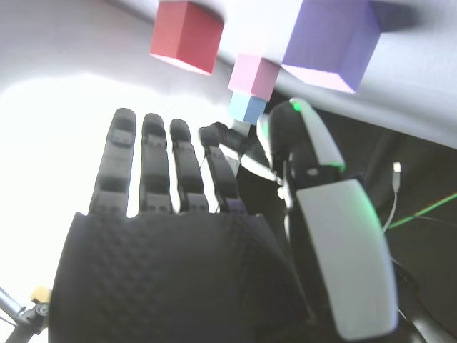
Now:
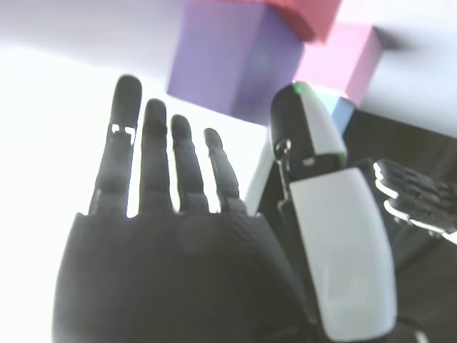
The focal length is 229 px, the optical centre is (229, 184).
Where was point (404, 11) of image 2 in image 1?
[263, 51]
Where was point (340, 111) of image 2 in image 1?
[254, 103]
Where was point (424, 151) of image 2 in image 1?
[364, 138]
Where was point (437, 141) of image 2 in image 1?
[373, 130]
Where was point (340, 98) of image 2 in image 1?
[252, 95]
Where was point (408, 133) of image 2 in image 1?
[351, 125]
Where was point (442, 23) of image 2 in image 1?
[280, 56]
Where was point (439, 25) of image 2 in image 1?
[280, 57]
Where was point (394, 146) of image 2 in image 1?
[341, 135]
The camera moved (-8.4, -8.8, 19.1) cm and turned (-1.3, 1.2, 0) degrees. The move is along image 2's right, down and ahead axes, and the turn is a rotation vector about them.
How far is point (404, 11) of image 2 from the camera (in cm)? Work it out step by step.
In image 1: (263, 51)
Lens distortion: too large to triangulate
Estimated depth ~ 15.7 cm
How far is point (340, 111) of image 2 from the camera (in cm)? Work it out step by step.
In image 1: (254, 103)
Lens distortion: small
With the camera's turn undone = (254, 103) rotated by (1.3, -1.2, 0) degrees = (249, 97)
Parallax in x = 249 - 340 = -91 px
Pixels from centre = 249 - 229 = 20 px
Depth = (focal length * move right - pixels from centre * move ahead) / parallax = (229 * (-8.4) - 20 * 19.1) / (-91) = (-1923.6 - 382) / (-91) = -2305.6 / (-91) = 25.3 cm
